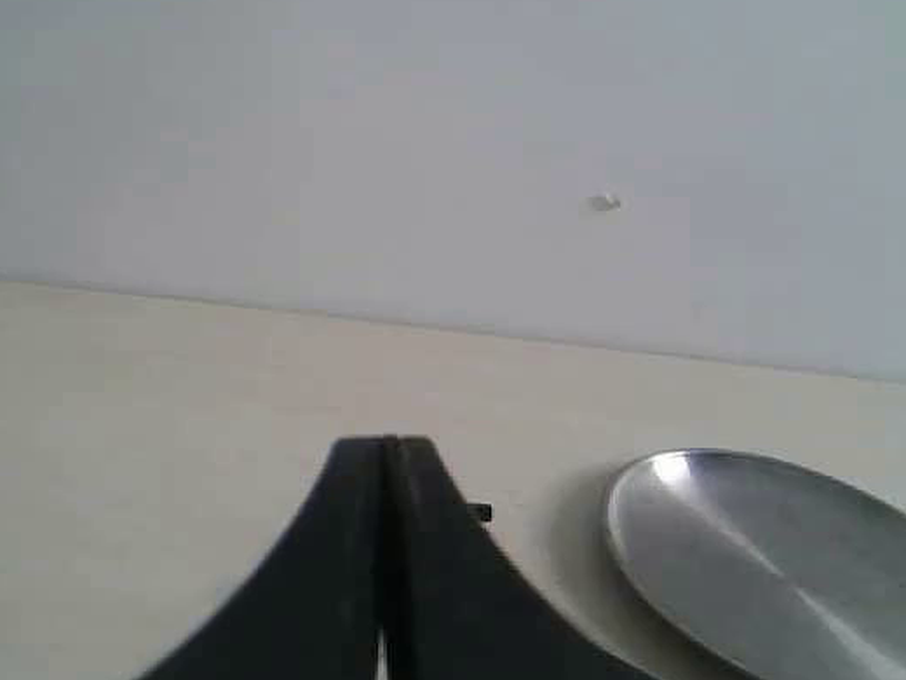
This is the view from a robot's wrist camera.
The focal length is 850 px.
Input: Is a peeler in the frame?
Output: no
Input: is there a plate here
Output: yes
